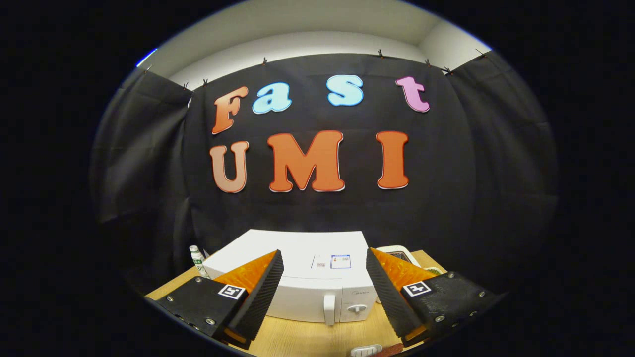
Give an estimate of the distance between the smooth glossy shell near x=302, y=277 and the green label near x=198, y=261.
48 cm
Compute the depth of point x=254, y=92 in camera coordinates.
73 cm
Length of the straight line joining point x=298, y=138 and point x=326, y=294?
68 cm
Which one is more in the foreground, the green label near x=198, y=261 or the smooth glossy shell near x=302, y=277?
The smooth glossy shell
